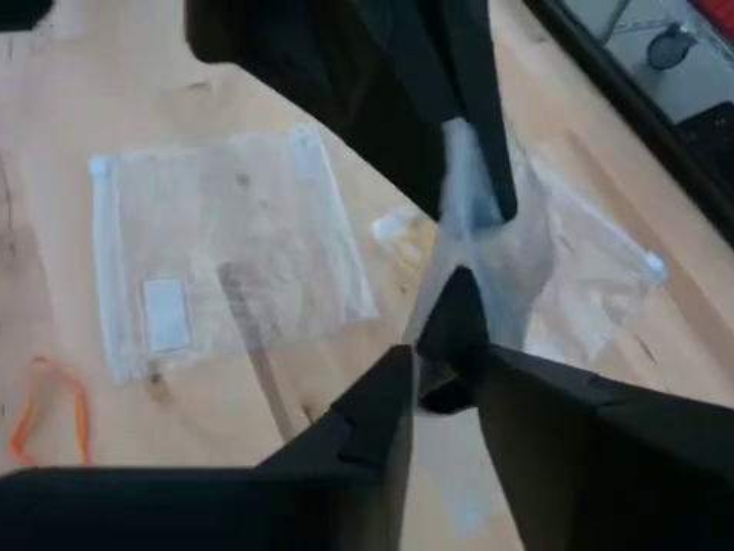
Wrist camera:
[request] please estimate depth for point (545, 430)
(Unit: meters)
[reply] around 0.067 meters
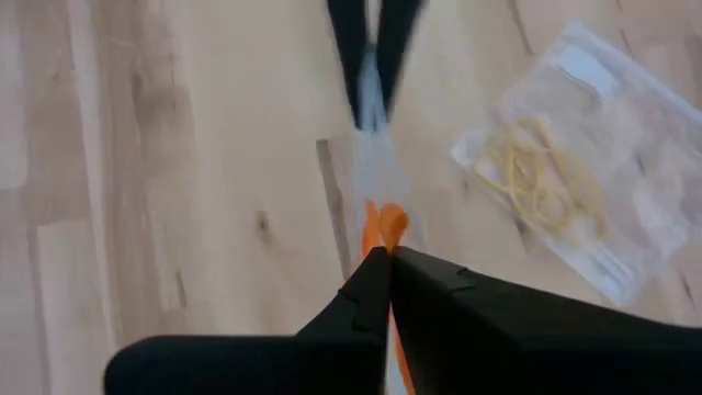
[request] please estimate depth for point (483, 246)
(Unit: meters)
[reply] around 0.255 meters
